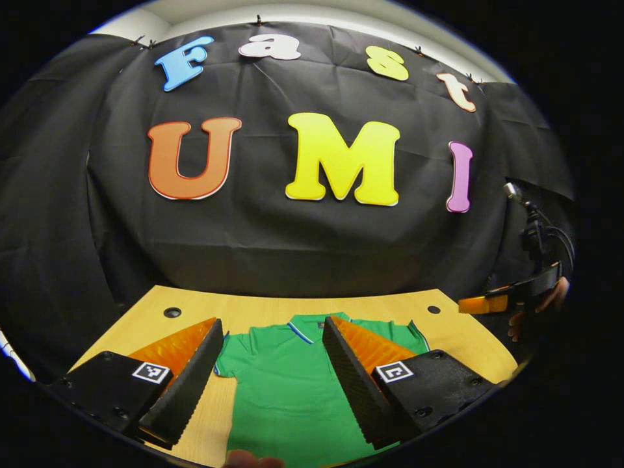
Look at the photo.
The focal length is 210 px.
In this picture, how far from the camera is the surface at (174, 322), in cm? 39.1
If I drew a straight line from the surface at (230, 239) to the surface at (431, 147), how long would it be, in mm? 746
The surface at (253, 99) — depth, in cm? 49.3
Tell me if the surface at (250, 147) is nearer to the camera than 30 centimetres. No
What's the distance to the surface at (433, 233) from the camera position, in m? 0.661
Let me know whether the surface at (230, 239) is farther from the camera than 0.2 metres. Yes
